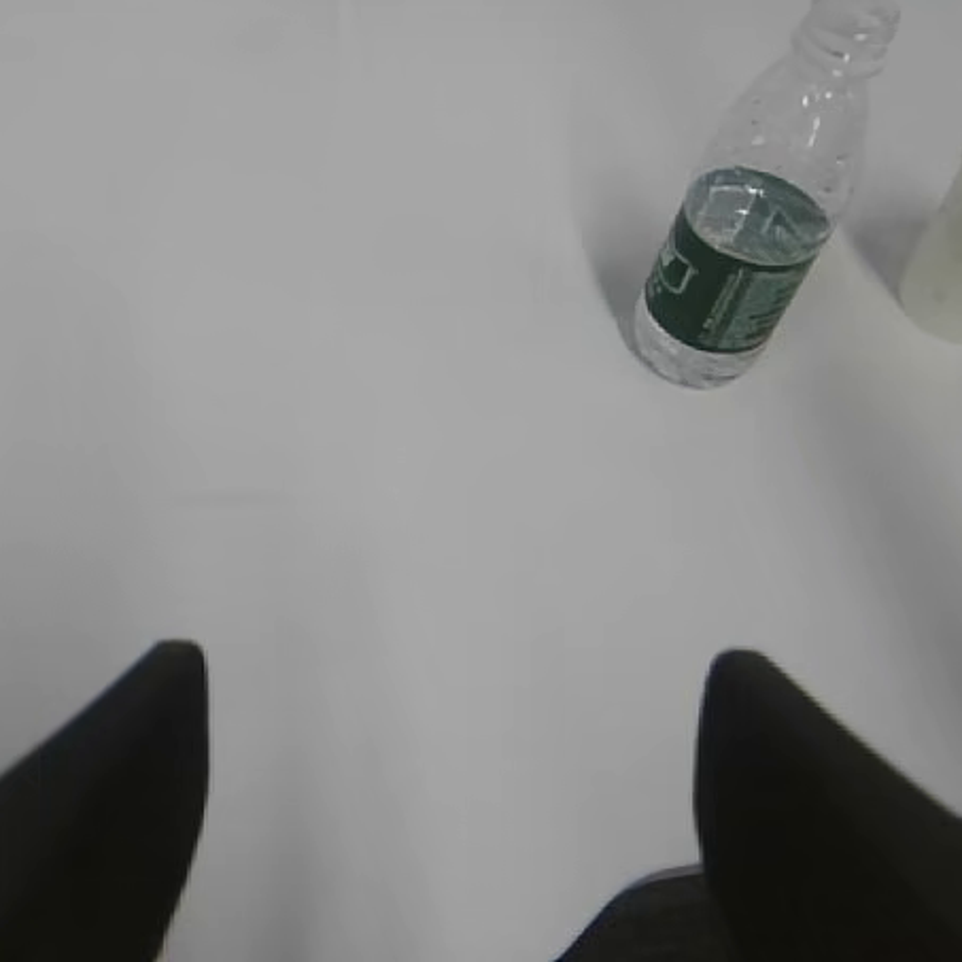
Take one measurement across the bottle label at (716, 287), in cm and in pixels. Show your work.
Physical size ≈ 5.4 cm
Opposite edges: (655, 265), (782, 312)
Size in the image = √((782 − 655)² + (312 − 265)²) = 135 px
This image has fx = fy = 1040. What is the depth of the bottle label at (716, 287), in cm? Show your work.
Depth = focal length × physical size ÷ size in the image = 1040 × 5.4 ÷ 135 = 41.6 cm
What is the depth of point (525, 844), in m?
0.33
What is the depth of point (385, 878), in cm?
31.2
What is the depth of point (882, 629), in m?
0.40
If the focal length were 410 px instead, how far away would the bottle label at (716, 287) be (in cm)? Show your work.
Depth = focal length × physical size ÷ size in the image = 410 × 5.4 ÷ 135 = 16.4 cm
